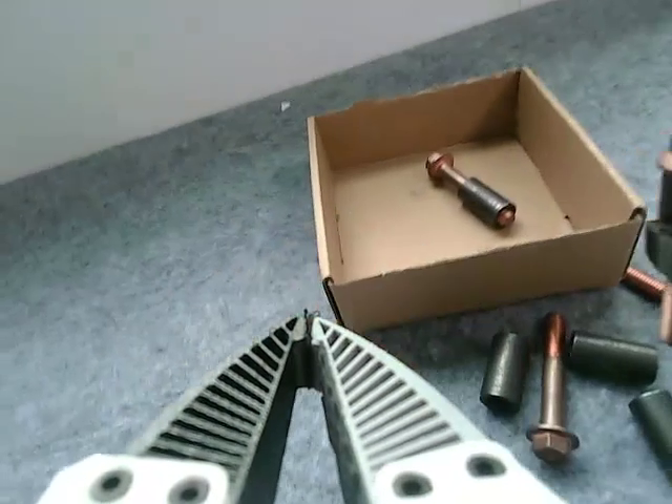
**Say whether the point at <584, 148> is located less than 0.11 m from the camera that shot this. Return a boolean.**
False

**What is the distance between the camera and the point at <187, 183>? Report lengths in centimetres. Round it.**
Looks like 40 cm.

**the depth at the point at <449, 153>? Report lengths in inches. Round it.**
Roughly 13 in from the viewpoint.

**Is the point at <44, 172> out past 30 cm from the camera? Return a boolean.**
True

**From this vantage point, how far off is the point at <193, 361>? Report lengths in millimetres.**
About 277 mm from the camera.

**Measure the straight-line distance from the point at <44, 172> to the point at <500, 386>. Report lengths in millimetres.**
roughly 453 mm

